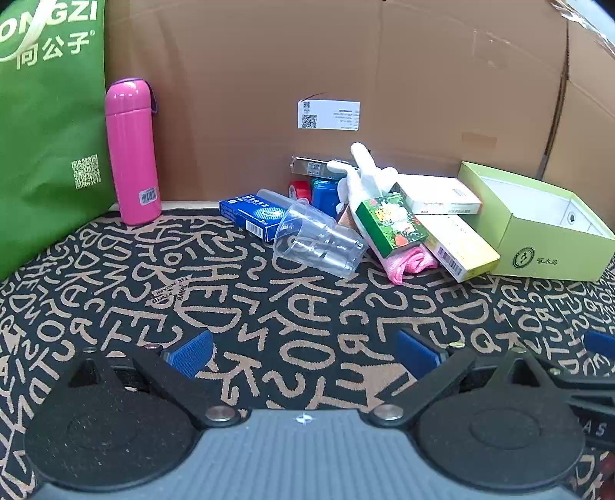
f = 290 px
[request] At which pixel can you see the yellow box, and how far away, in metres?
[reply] (459,246), 0.268 m
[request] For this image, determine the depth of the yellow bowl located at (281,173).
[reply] no yellow bowl visible
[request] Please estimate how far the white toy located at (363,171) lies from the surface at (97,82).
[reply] 0.377 m
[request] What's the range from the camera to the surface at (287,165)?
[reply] 0.373 m
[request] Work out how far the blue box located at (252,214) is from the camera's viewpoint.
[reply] 0.333 m
